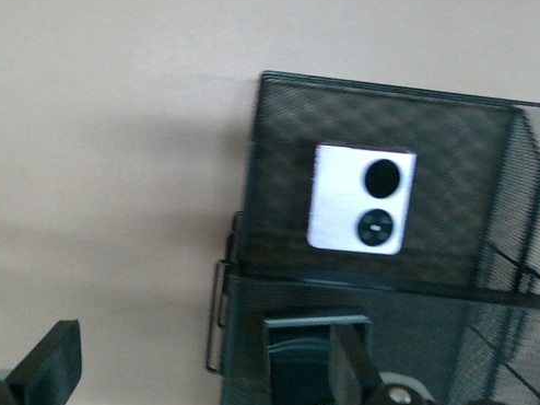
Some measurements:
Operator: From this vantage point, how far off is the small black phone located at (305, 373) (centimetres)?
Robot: Roughly 30.2 cm from the viewpoint.
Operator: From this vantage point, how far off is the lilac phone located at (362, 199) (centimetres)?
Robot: Roughly 33.4 cm from the viewpoint.
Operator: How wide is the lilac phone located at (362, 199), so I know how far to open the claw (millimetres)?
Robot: I'd put it at 77 mm.
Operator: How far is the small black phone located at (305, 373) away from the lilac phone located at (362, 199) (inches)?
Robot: They're about 5.4 in apart.
